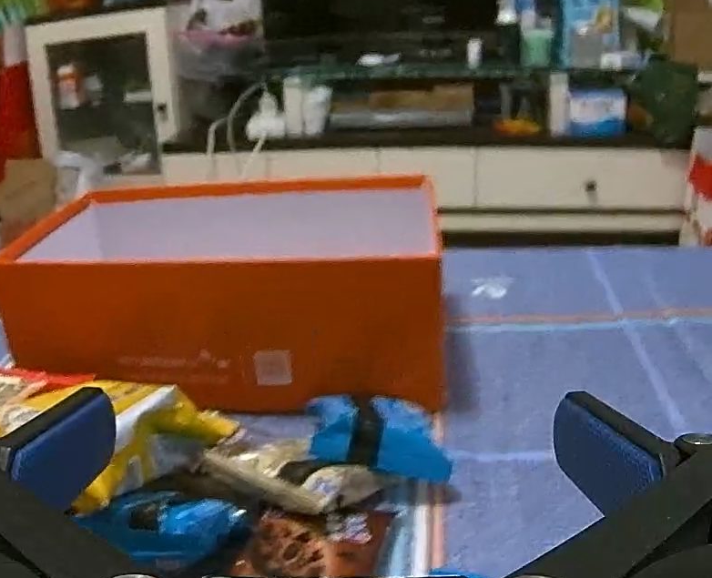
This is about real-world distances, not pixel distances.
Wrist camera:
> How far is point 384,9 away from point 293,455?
Roughly 172.3 centimeters.
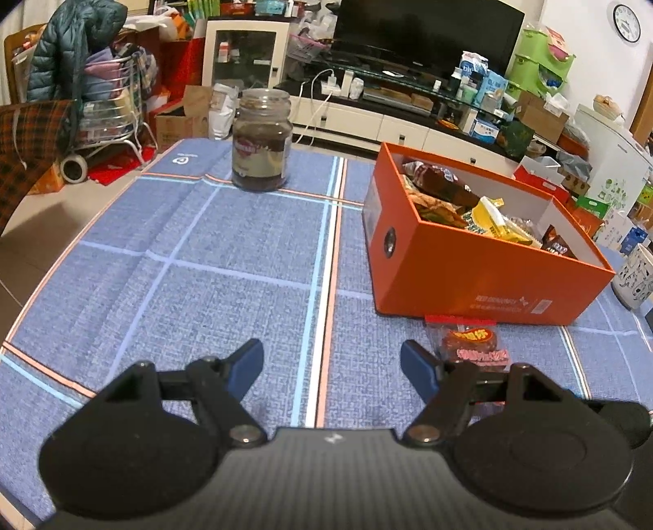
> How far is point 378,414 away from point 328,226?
Roughly 22.7 centimeters.
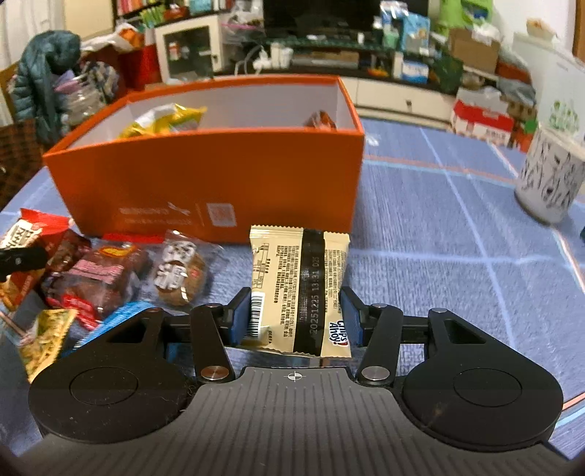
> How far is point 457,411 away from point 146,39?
Roughly 205.6 centimeters.
